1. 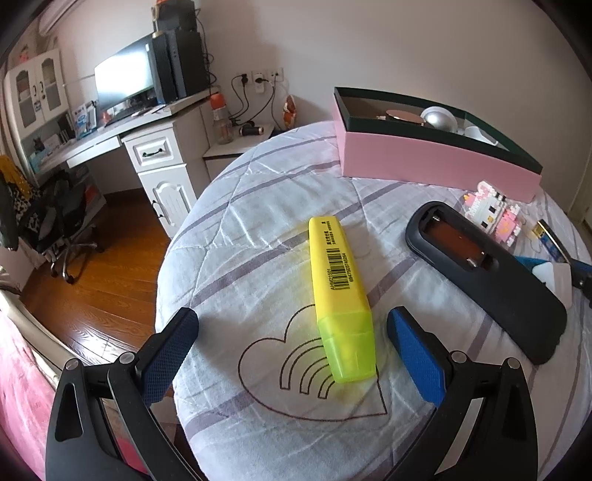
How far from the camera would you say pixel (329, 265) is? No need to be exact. I'd say 117 mm.
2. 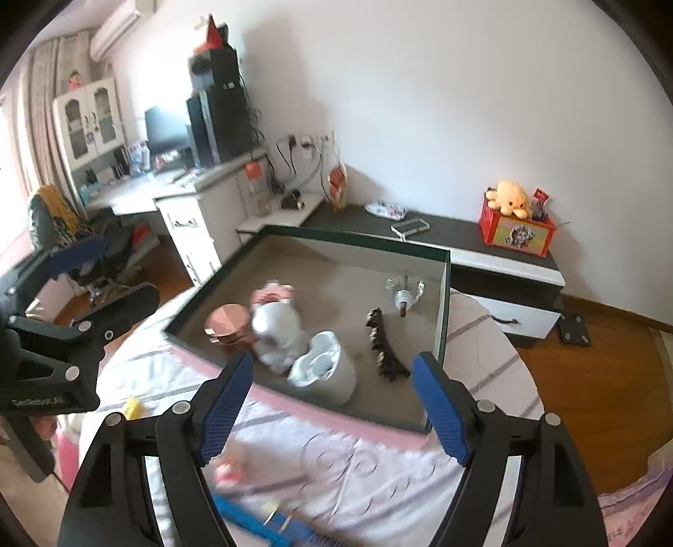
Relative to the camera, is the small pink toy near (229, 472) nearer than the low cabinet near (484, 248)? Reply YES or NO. YES
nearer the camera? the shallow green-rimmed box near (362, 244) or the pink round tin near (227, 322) It looks like the pink round tin is nearer.
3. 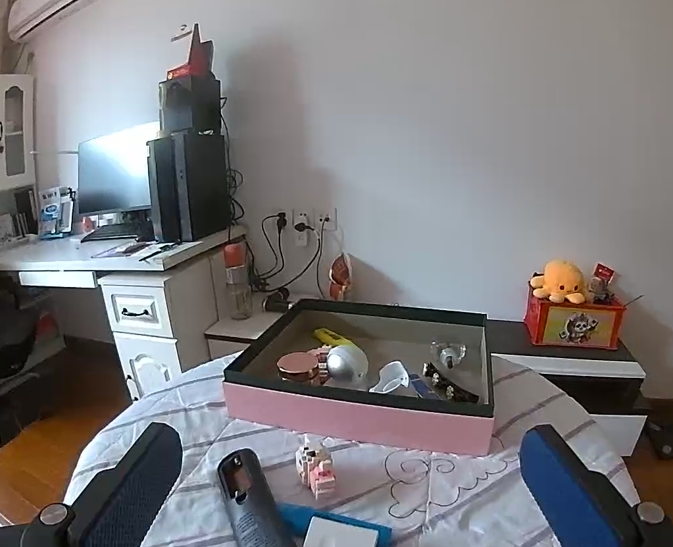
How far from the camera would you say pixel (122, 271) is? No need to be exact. 1161 mm.
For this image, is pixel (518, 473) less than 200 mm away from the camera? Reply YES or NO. NO
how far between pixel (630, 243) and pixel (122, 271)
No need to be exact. Estimated: 1768 mm.
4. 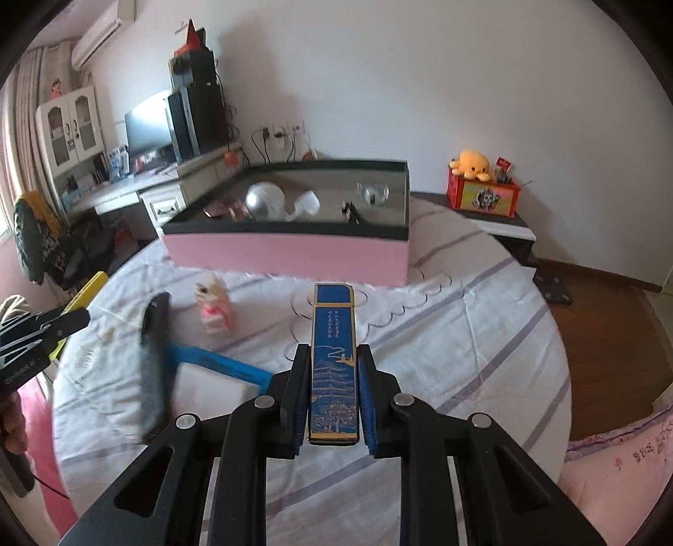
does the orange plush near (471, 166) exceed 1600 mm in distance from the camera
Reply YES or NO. NO
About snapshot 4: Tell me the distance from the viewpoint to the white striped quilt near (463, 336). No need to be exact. 173 mm.
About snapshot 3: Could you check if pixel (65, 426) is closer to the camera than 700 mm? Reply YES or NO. NO
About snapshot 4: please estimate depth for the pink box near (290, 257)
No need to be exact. Roughly 234 mm.
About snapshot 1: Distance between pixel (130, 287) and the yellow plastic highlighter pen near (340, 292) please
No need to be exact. About 1274 mm apart.
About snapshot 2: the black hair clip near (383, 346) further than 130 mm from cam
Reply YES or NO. YES
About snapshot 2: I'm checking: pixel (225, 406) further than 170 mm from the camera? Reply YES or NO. NO
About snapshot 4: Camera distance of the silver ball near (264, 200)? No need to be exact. The silver ball near (264, 200) sits about 259 mm away.
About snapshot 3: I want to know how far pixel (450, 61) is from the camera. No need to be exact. The depth is 1247 mm.
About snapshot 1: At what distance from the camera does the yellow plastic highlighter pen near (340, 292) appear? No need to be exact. Roughly 103 mm from the viewpoint.
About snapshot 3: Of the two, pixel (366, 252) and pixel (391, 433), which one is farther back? It would be pixel (366, 252).
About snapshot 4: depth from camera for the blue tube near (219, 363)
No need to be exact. Its depth is about 164 mm.
